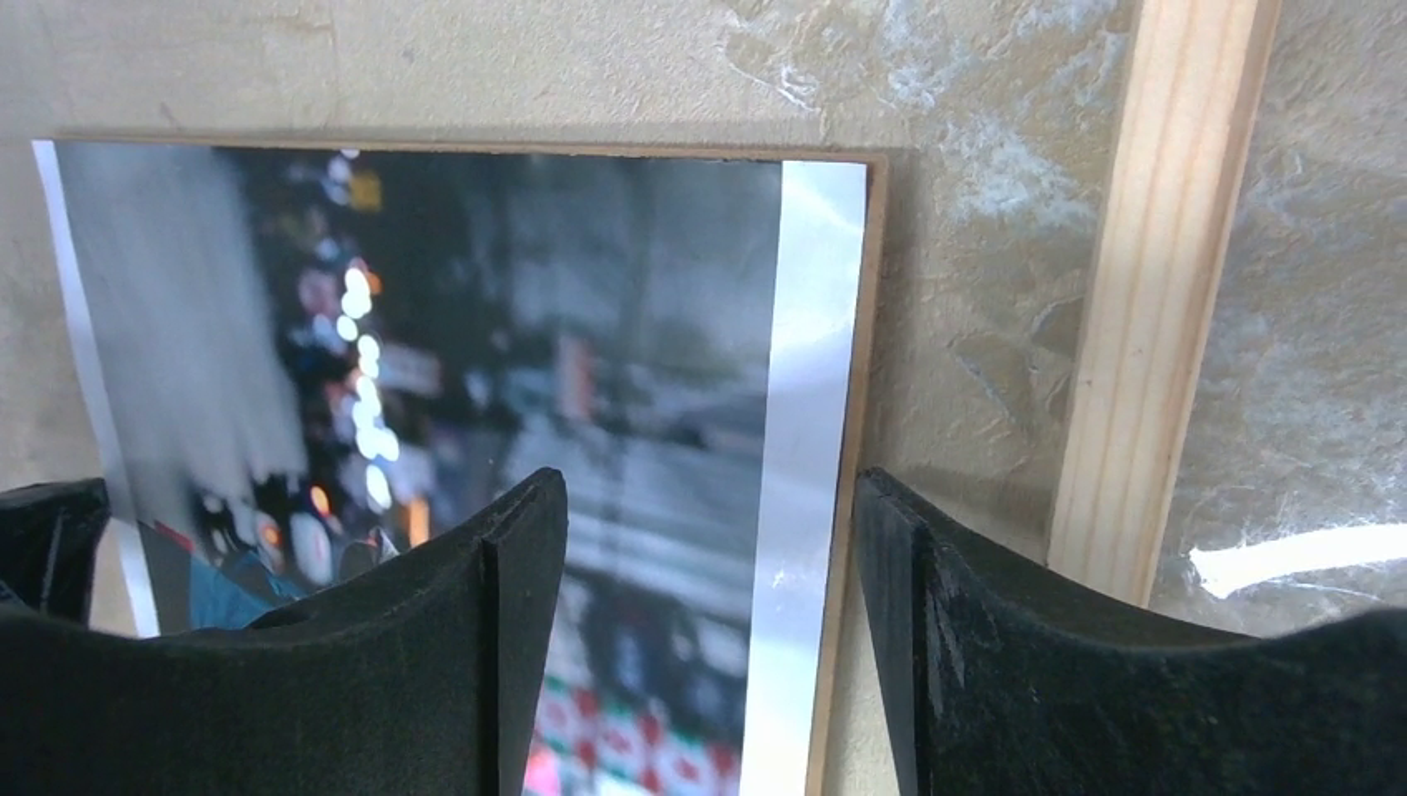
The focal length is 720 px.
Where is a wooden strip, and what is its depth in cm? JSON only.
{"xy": [1203, 40], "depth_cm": 10.1}
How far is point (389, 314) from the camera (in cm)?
19.5
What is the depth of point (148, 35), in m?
0.223
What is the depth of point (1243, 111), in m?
0.107
